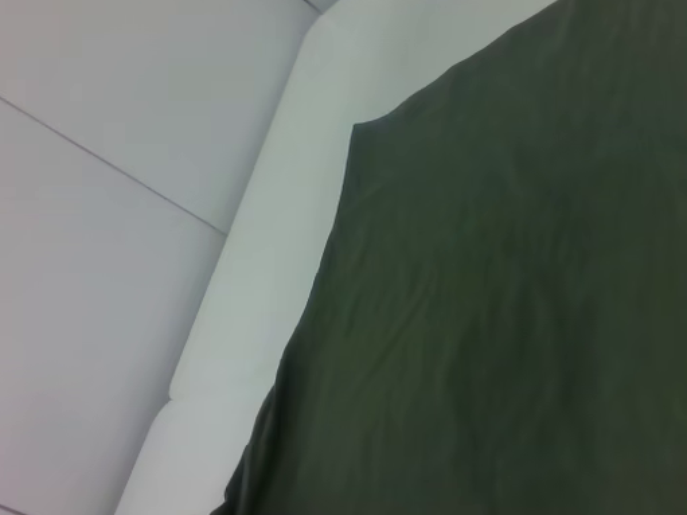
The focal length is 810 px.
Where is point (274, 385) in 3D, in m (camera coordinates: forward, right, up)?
(0.672, -0.057, -0.105)

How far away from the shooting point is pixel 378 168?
29.36 inches

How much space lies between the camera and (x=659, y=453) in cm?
36.1

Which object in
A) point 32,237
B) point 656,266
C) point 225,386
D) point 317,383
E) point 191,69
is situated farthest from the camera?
point 191,69

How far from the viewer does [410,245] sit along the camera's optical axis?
626 millimetres

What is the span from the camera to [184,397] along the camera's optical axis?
844 millimetres

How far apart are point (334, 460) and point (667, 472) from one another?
25.8 centimetres

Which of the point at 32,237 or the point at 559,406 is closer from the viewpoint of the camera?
the point at 559,406

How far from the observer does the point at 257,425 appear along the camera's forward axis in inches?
26.27

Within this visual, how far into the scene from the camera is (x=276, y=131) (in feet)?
3.46

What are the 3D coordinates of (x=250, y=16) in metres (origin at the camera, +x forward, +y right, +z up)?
(1.100, -0.125, 0.324)

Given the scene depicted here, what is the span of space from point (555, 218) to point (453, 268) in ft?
0.29

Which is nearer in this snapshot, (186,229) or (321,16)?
(186,229)

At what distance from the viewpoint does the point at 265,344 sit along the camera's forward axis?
748 millimetres

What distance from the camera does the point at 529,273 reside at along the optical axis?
19.49 inches

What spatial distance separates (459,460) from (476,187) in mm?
216

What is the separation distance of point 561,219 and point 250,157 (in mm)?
618

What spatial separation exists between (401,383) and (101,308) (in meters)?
0.47

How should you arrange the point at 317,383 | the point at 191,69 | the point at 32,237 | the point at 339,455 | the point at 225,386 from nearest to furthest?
the point at 339,455 < the point at 317,383 < the point at 225,386 < the point at 32,237 < the point at 191,69

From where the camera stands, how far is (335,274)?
2.312 ft

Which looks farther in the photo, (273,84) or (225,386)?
(273,84)

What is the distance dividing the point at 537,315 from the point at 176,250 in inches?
23.01

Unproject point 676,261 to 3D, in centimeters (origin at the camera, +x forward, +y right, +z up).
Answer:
(40.8, 16.6, -0.2)
